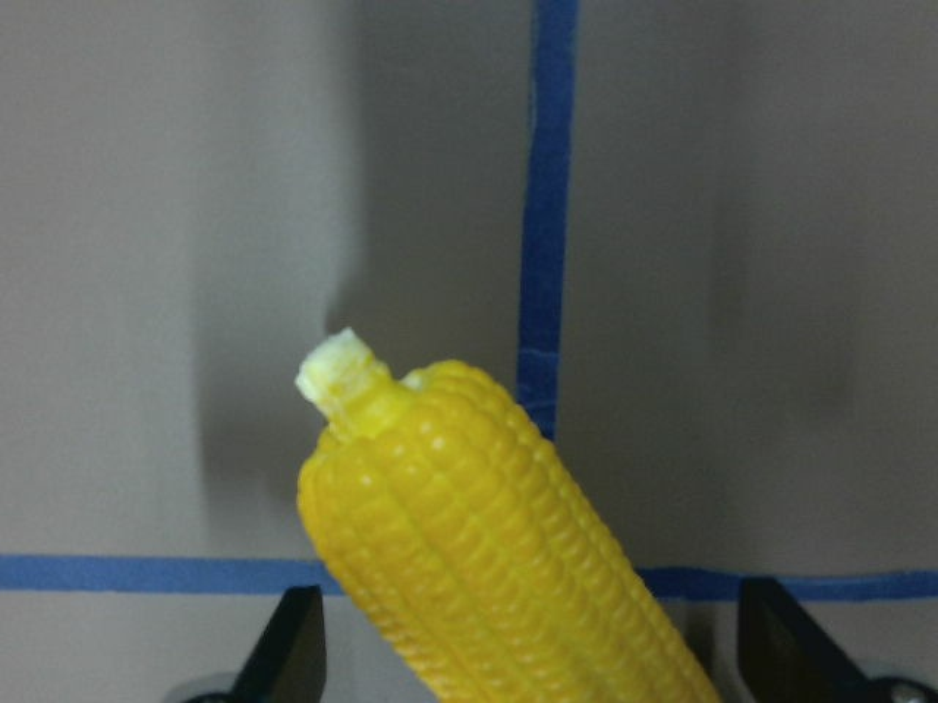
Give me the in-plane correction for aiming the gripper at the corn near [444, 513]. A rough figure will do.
0.02 metres left, then 0.03 metres up
